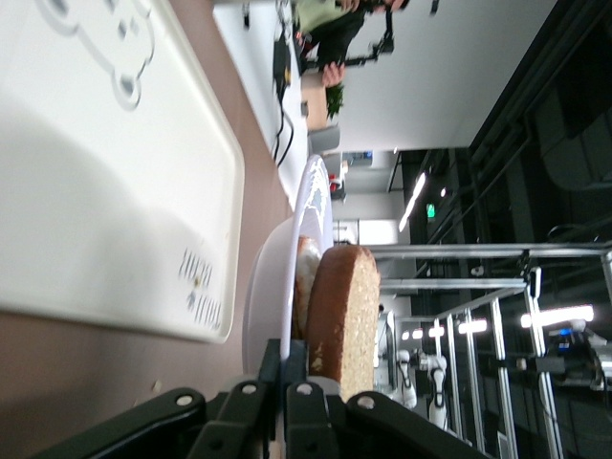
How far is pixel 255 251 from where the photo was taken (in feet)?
2.20

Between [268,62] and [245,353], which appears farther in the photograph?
[268,62]

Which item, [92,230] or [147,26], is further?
[147,26]

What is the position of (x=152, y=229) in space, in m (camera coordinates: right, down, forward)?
(-0.130, -0.003, 0.306)

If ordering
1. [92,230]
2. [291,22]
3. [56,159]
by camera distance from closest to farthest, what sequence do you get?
1. [56,159]
2. [92,230]
3. [291,22]

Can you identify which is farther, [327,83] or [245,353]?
[327,83]

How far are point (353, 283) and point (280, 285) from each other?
46mm

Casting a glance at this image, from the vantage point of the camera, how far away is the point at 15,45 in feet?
0.60

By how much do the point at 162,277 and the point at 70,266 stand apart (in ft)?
0.36

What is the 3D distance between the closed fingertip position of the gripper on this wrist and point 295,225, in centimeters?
6.7

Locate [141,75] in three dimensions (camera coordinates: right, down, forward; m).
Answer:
(-0.134, -0.126, 0.293)

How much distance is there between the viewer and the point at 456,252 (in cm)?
141.6

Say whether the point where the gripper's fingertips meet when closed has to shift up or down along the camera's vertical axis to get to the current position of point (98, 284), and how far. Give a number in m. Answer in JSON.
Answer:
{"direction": "up", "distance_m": 0.029}

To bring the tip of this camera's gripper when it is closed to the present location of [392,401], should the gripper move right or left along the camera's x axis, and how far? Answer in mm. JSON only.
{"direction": "right", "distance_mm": 36}

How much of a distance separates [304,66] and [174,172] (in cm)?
124.5

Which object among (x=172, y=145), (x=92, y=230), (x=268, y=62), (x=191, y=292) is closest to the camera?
(x=92, y=230)

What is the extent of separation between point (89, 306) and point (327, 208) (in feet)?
0.56

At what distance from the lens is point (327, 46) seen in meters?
1.64

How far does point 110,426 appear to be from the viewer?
0.10 m

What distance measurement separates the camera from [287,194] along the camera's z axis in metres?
1.05

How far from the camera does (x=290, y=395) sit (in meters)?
0.12

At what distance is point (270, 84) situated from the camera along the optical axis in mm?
846

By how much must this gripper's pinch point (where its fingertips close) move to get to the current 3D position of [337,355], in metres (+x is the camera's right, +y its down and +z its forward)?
(0.023, -0.007, 0.003)

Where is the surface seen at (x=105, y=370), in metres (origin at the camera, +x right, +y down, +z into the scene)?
(-0.136, 0.091, 0.246)

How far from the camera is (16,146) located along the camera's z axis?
180mm

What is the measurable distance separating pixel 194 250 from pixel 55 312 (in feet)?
0.64

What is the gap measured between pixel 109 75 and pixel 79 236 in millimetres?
115
